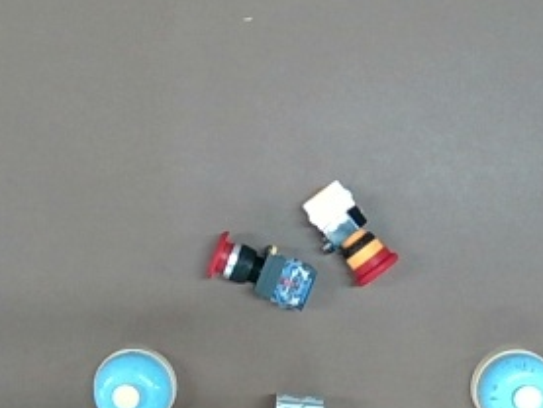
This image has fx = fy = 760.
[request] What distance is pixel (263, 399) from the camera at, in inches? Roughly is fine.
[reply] 23 inches
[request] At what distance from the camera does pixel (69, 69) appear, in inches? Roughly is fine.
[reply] 24 inches
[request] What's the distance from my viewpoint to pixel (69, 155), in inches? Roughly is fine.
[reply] 23 inches
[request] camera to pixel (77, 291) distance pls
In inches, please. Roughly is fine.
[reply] 23 inches
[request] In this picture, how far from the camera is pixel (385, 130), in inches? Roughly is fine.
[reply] 23 inches
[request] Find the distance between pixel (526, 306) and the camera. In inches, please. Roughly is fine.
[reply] 23 inches
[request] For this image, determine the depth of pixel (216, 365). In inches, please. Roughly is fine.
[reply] 23 inches
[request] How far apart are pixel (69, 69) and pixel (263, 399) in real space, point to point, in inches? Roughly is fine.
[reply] 12 inches
